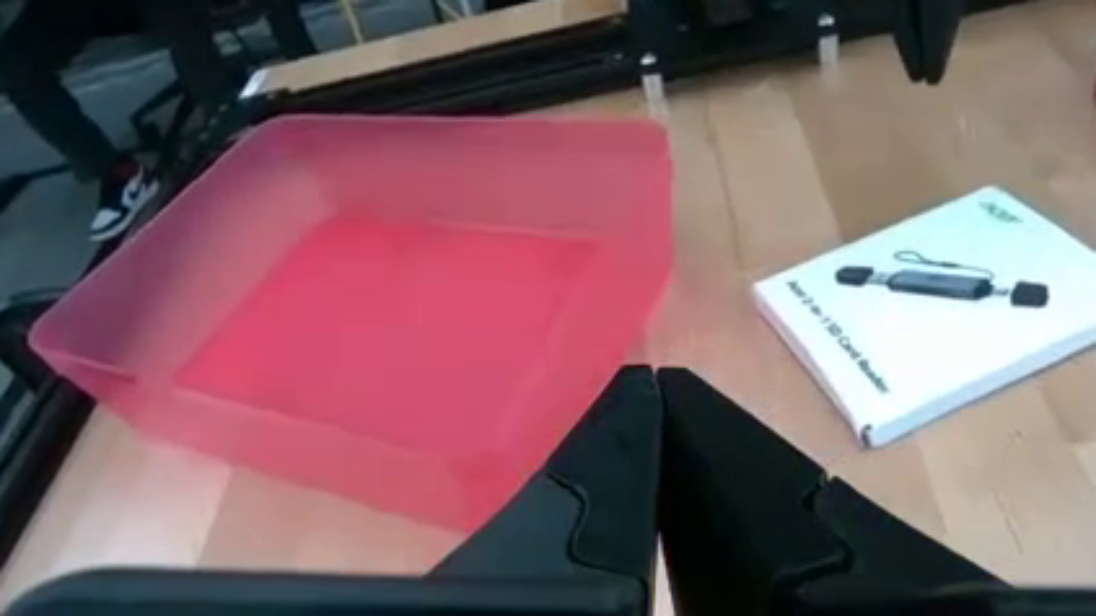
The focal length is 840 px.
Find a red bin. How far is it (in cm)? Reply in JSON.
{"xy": [382, 317], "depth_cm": 42.7}
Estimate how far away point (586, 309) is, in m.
0.310
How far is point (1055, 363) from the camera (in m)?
0.305
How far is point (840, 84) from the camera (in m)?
0.482
